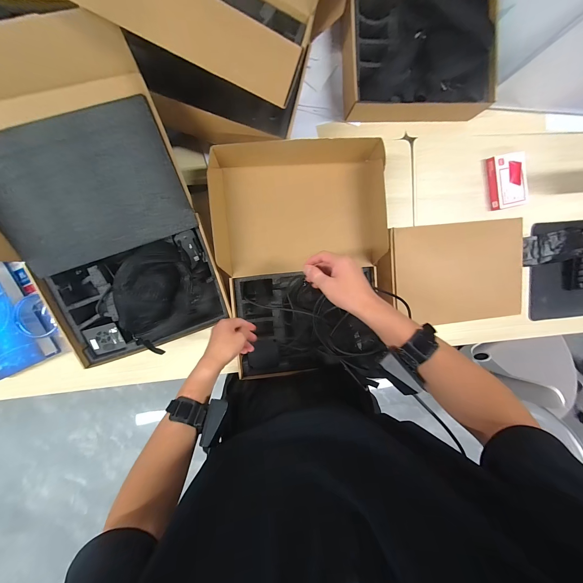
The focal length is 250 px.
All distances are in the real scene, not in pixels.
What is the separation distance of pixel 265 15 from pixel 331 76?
0.23 m

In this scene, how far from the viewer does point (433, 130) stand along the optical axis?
0.77 metres

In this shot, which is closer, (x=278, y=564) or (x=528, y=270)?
(x=278, y=564)

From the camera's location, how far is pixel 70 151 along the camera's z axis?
0.47 meters

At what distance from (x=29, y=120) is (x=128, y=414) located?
148.8 cm

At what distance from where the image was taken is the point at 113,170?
495 millimetres

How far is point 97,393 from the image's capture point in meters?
1.40

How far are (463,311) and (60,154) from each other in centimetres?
106.1

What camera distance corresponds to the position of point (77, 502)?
1.44 m

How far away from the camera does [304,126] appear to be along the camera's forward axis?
657mm

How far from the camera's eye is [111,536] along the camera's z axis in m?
0.29

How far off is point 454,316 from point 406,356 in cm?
57.4

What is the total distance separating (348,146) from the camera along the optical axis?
527 mm

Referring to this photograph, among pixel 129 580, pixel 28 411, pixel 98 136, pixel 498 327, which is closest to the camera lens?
pixel 129 580

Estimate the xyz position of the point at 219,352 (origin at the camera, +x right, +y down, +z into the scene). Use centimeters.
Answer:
(-13.5, 11.5, 47.5)

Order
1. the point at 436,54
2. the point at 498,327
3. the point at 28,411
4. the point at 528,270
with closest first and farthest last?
the point at 436,54
the point at 528,270
the point at 498,327
the point at 28,411

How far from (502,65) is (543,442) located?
2.682 feet

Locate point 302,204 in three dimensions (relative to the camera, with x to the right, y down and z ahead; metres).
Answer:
(0.026, -0.196, 0.567)

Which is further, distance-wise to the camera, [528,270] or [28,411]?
[28,411]

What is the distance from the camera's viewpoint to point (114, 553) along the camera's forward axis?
0.26 metres

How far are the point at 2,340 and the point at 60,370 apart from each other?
0.14 meters

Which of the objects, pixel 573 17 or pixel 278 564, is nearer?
pixel 278 564

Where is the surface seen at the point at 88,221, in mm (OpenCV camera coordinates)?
(-407, -140, 507)
